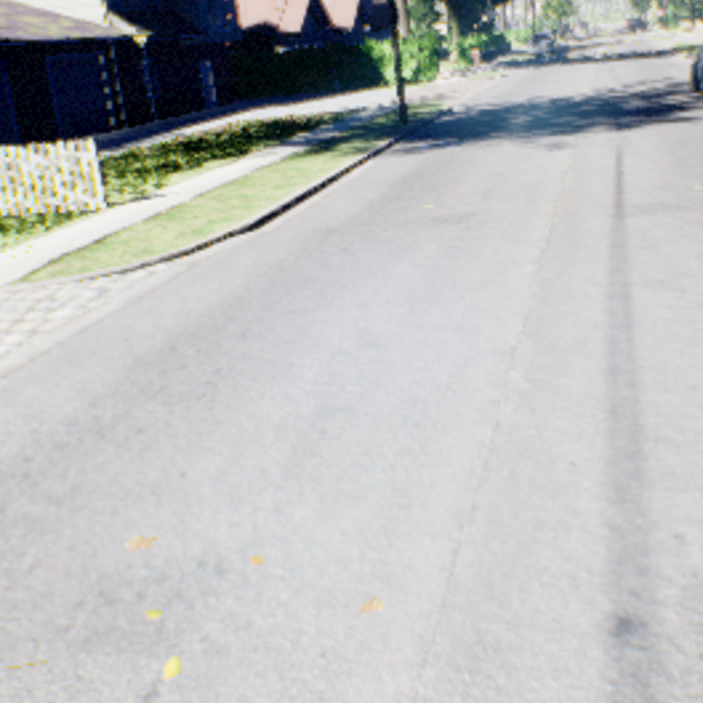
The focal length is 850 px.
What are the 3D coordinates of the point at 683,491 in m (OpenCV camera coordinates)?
(1.80, 0.73, 4.61)

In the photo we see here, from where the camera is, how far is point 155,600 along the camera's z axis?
4.55 metres

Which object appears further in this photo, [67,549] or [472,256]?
[472,256]

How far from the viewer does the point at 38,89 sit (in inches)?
1134

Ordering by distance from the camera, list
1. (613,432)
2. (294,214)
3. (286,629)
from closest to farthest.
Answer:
(286,629) < (613,432) < (294,214)

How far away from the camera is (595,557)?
4.24 metres

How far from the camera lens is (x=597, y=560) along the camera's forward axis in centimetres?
422

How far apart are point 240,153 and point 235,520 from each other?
17390 mm

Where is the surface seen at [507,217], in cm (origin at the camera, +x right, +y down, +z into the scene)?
(212, -185, 1124)

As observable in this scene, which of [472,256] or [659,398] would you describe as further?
[472,256]

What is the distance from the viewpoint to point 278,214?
1341 centimetres

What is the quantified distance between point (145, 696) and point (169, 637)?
348 millimetres

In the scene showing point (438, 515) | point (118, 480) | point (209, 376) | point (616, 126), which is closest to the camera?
point (438, 515)

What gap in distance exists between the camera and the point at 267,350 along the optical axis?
7.60 m

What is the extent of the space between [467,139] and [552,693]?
1705 centimetres

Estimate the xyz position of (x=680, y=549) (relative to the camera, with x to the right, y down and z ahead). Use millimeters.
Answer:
(1600, 931, 4171)

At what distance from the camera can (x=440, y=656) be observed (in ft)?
12.6

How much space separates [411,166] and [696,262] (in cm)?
899

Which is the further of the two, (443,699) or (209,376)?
(209,376)

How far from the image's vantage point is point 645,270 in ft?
26.9

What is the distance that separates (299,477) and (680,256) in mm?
5076

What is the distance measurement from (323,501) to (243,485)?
581mm

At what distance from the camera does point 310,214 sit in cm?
1318
